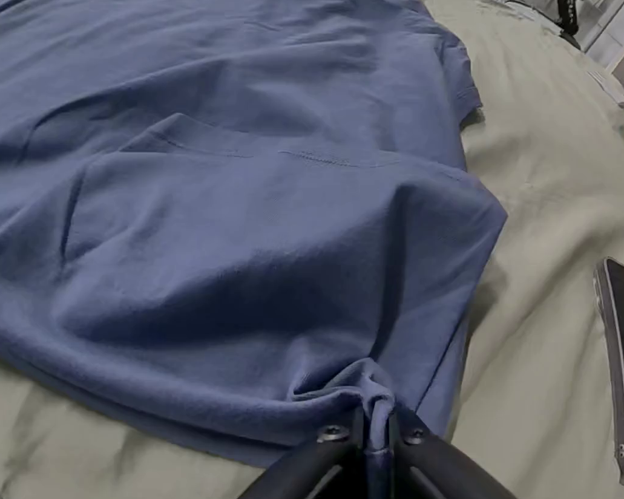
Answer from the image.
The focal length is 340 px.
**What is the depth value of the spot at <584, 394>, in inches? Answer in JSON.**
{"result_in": 5.4}

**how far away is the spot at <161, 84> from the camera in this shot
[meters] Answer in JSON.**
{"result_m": 0.178}

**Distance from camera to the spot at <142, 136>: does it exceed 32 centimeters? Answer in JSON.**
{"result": false}

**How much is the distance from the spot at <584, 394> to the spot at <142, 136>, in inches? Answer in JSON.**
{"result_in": 10.8}

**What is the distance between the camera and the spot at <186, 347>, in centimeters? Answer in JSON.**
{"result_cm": 11.8}

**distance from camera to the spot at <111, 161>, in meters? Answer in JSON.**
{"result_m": 0.147}

